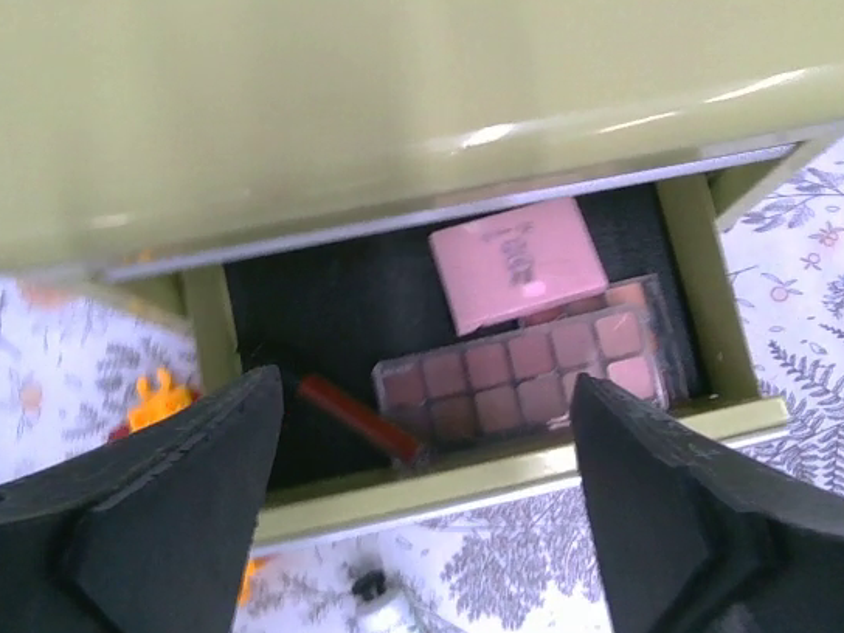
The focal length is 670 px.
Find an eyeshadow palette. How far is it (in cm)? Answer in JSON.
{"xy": [473, 391], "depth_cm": 31.8}
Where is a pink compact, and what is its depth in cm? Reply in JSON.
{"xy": [520, 267], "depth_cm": 31.9}
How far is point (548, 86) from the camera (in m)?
0.181
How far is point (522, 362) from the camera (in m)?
0.315
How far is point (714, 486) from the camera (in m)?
0.084
